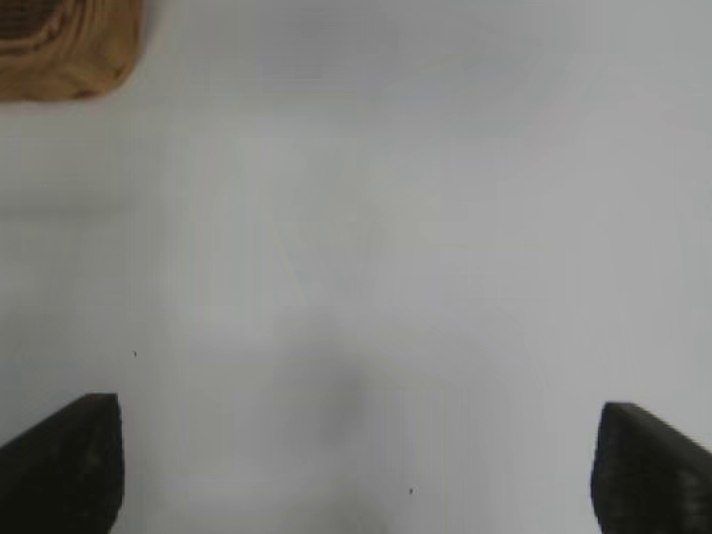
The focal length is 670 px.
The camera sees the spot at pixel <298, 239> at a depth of 31.9 cm.
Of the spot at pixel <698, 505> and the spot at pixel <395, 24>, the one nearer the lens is the spot at pixel <698, 505>.
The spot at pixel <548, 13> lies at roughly 34.2 cm from the camera.
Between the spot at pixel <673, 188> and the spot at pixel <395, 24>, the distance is 15.8 cm.
